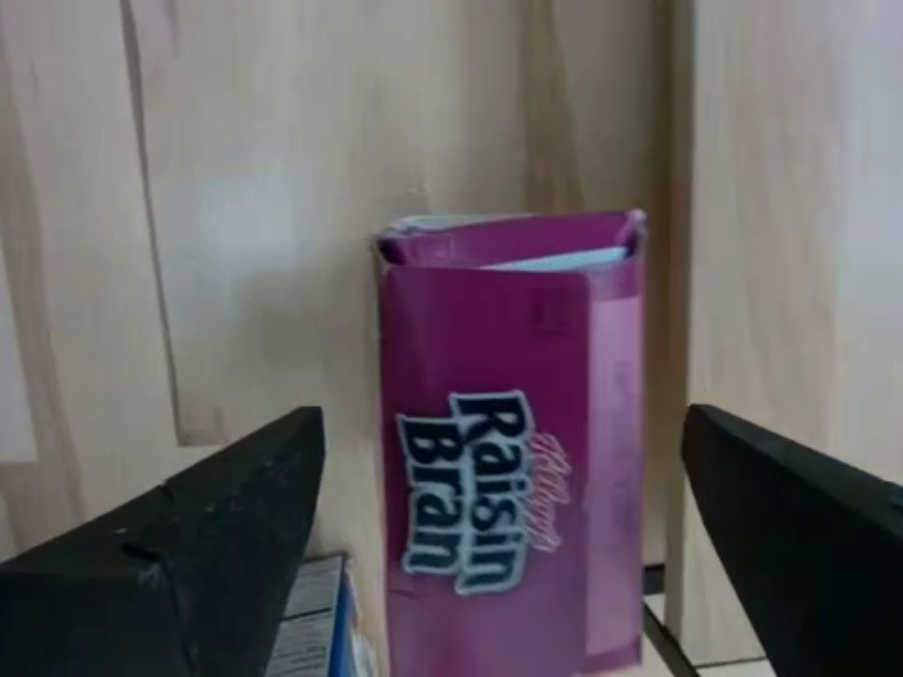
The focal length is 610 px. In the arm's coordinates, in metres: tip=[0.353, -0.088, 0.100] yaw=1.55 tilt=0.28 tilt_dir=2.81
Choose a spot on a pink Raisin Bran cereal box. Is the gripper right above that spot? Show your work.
Pink Raisin Bran cereal box: at (512, 346)
Going straight down, the gripper lands at: (519, 439)
Offset right in the picture ≈ -0.005 m
Offset up in the picture ≈ 0.020 m
Picture right, in the arm's axes = (cos(yaw), sin(yaw)) = (cos(1.55), sin(1.55)) = (0.021, 1.000)
Picture up, in the arm's axes = (-sin(yaw), cos(yaw)) = (-1.000, 0.021)
Move = offset right · picture right + offset up · picture up = -0.005 · (0.021, 1.000) + 0.020 · (-1.000, 0.021) = (-0.020, -0.005) m
Target = tip + move = (0.353, -0.088) + (-0.020, -0.005) = (0.333, -0.093) m
Length of the move = √((-0.020)² + (-0.005)²) = 0.021 m
Lined up (within 0.02 m)? 0.021 ≥ 0.02, so no
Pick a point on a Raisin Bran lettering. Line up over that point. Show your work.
Raisin Bran lettering: at (467, 452)
Going straight down, the gripper lands at: (519, 439)
Offset right in the picture ≈ -0.011 m
Offset up in the picture ≈ 0.005 m, ignoring height (the point only appears below the landing spot because of the viewpoint)
Picture right, in the arm's axes = (cos(yaw), sin(yaw)) = (cos(1.55), sin(1.55)) = (0.021, 1.000)
Picture up, in the arm's axes = (-sin(yaw), cos(yaw)) = (-1.000, 0.021)
Move = offset right · picture right + offset up · picture up = -0.011 · (0.021, 1.000) + 0.005 · (-1.000, 0.021) = (-0.005, -0.011) m
Target = tip + move = (0.353, -0.088) + (-0.005, -0.011) = (0.348, -0.099) m
Length of the move = √((-0.005)² + (-0.011)²) = 0.012 m
Lined up before moving (within 0.02 m)? 0.012 < 0.02, so yes
